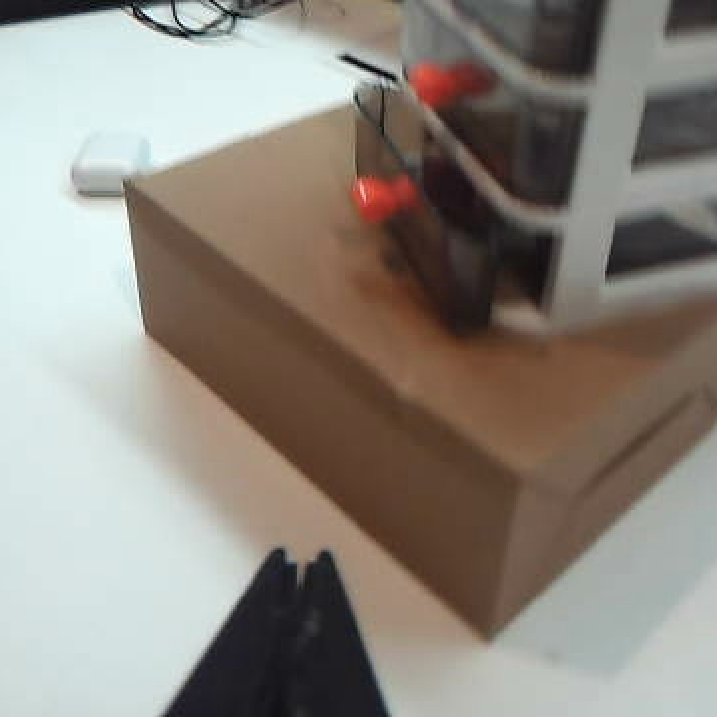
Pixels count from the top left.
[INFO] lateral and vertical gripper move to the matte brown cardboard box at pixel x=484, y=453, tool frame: right by 3.7cm / down by 13.1cm
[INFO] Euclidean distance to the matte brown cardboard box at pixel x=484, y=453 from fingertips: 20.3cm
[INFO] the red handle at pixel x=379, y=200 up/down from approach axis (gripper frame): down by 9.4cm
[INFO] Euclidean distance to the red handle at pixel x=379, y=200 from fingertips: 26.9cm
